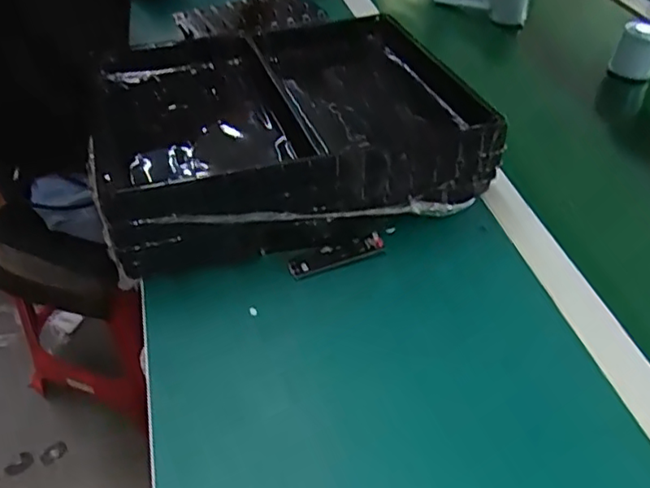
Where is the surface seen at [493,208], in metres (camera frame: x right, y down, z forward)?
(0.166, -0.035, 0.604)

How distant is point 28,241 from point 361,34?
2.113ft

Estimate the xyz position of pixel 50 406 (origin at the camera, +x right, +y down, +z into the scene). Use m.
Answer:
(-0.566, 0.335, 1.242)

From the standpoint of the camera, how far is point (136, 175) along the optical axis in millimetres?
568

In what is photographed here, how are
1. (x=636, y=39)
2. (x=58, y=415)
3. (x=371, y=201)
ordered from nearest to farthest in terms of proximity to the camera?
(x=371, y=201)
(x=636, y=39)
(x=58, y=415)

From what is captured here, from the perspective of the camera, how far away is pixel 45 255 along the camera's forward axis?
0.989 meters

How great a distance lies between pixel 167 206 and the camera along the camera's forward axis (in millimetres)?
509

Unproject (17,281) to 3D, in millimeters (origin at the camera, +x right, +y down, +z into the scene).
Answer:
(-538, 66, 1045)

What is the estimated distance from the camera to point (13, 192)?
0.978 metres

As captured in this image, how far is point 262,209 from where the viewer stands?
523mm

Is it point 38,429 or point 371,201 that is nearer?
point 371,201

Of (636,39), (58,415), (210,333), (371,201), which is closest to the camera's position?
(210,333)

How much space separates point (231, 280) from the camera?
0.543m

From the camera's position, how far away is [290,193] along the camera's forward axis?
1.702 feet

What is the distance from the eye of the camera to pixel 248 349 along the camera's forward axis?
0.503 metres

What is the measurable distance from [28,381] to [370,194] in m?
1.052

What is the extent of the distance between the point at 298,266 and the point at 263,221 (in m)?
0.051

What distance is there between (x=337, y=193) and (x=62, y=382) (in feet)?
2.926

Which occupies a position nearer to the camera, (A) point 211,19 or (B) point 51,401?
(A) point 211,19

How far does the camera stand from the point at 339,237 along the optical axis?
22.74 inches

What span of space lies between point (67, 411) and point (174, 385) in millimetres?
853

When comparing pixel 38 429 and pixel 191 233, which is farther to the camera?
pixel 38 429

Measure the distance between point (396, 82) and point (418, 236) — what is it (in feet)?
0.673
